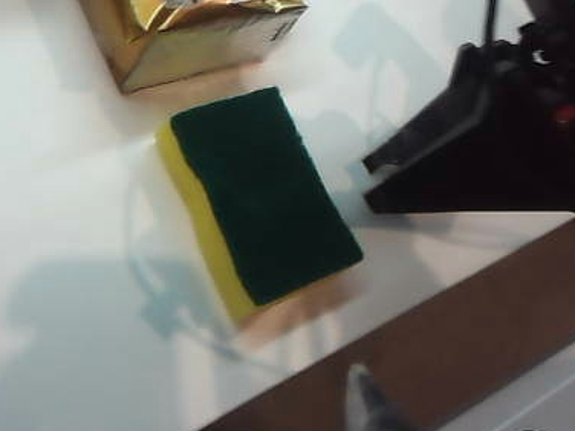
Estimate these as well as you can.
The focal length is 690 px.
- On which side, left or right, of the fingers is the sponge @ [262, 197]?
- right
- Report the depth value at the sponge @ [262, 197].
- 34.2 centimetres
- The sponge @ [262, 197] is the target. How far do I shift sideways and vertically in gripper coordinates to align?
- right 4.3 centimetres; down 11.9 centimetres
